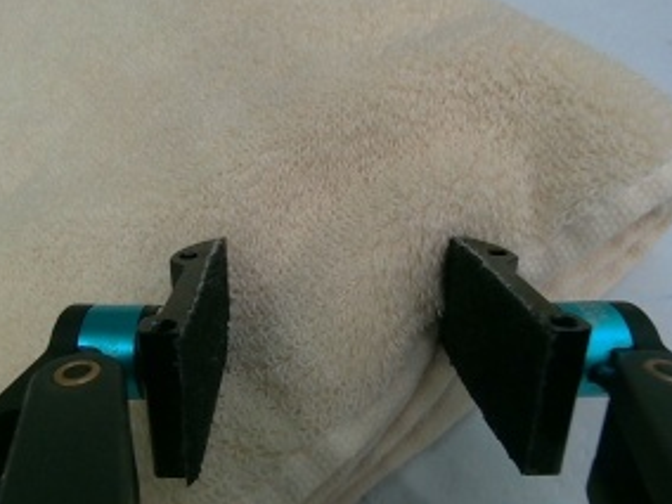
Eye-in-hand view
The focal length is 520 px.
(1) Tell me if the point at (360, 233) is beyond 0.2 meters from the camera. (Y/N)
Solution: N
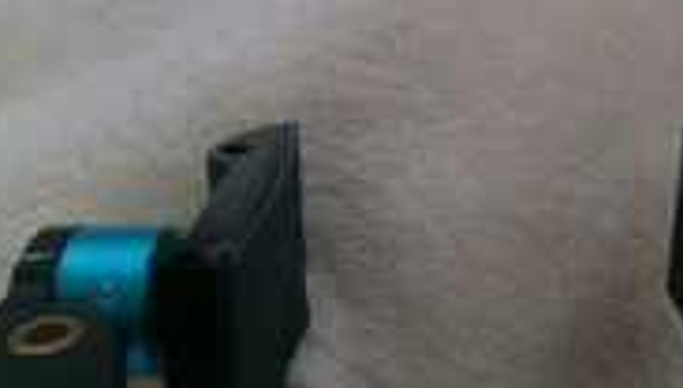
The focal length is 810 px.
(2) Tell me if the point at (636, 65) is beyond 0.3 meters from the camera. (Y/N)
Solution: N
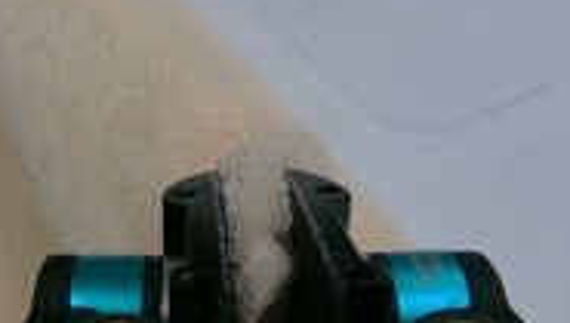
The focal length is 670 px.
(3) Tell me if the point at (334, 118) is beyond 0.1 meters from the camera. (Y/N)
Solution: Y
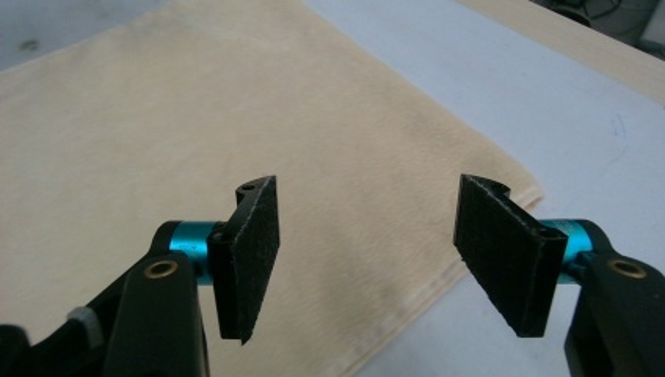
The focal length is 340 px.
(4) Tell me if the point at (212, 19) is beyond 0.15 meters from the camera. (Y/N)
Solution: Y
